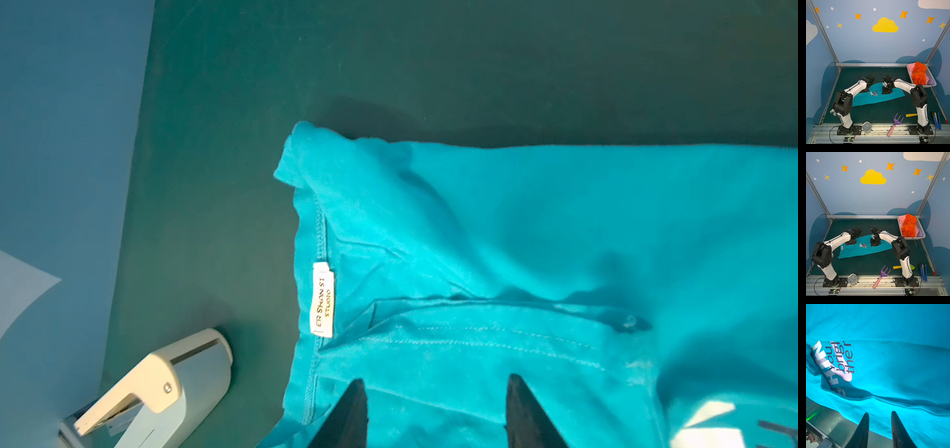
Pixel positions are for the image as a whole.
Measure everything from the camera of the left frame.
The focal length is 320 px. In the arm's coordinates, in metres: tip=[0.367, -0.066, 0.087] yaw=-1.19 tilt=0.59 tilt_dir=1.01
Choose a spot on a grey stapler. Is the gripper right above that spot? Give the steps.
Grey stapler: pixel (164, 394)
Where the gripper would land: (481, 305)
Error right in the image ≈ -0.205 m
Error up in the image ≈ -0.073 m
Image right, in the arm's axes = (cos(yaw), sin(yaw)) = (cos(-1.19), sin(-1.19)) = (0.372, -0.928)
Image up, in the arm's axes = (-sin(yaw), cos(yaw)) = (0.928, 0.372)
Move = error right * image right + error up * image up = -0.205 * (0.372, -0.928) + (-0.073) * (0.928, 0.372) = (-0.144, 0.163) m
Goal = tip + move = (0.367, -0.066) + (-0.144, 0.163) = (0.223, 0.097) m
Distance to move = sqrt((-0.144)^2 + 0.163^2) = 0.217 m
Lined up (within 0.02 m)? 0.217 >= 0.02, so no
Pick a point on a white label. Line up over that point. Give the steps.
White label: pixel (323, 299)
Where the gripper would land: (481, 305)
Error right in the image ≈ -0.096 m
Error up in the image ≈ -0.010 m
Image right, in the arm's axes = (cos(yaw), sin(yaw)) = (cos(-1.19), sin(-1.19)) = (0.372, -0.928)
Image up, in the arm's axes = (-sin(yaw), cos(yaw)) = (0.928, 0.372)
Move = error right * image right + error up * image up = -0.096 * (0.372, -0.928) + (-0.010) * (0.928, 0.372) = (-0.045, 0.085) m
Goal = tip + move = (0.367, -0.066) + (-0.045, 0.085) = (0.322, 0.019) m
Distance to move = sqrt((-0.045)^2 + 0.085^2) = 0.096 m
Lined up before moving (within 0.02 m)? 0.096 >= 0.02, so no
